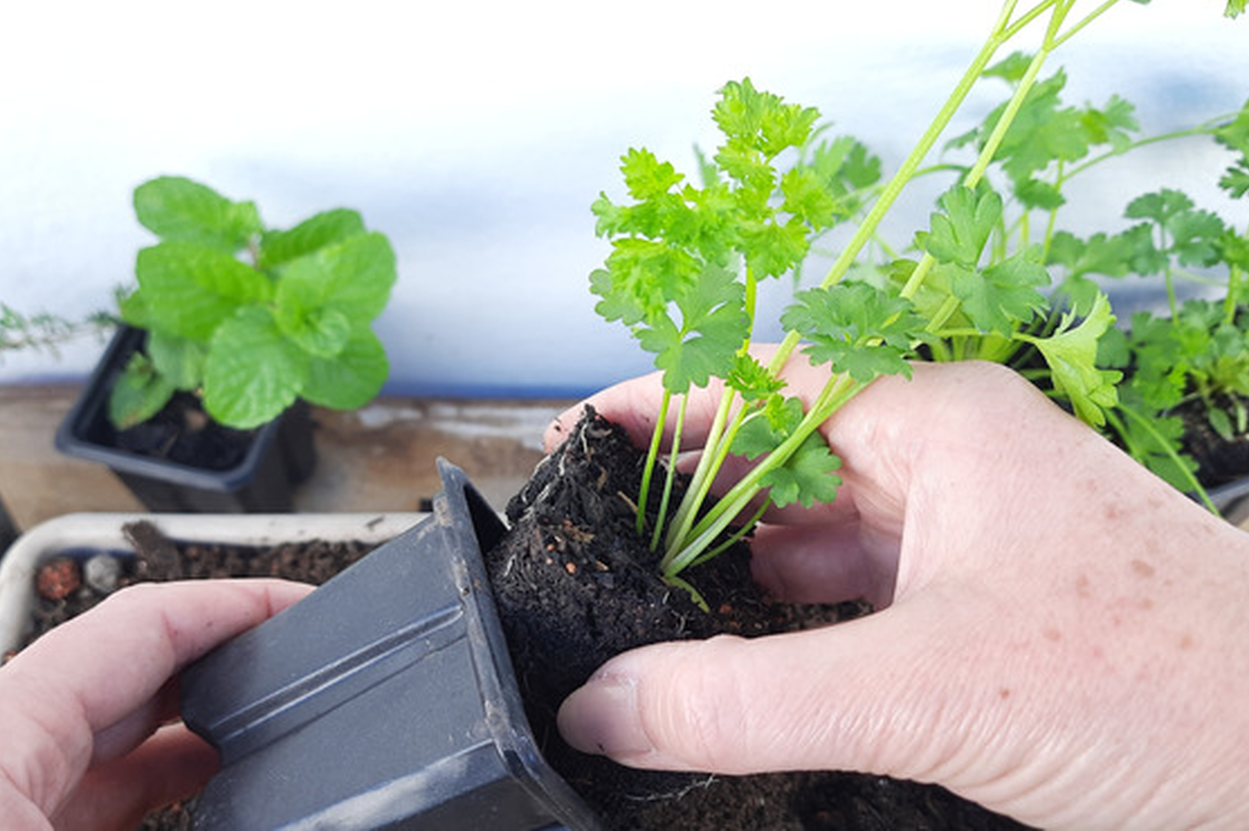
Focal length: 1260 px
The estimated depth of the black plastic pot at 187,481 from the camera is 43.3 cm.
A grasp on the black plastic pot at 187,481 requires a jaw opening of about 8.7 cm.
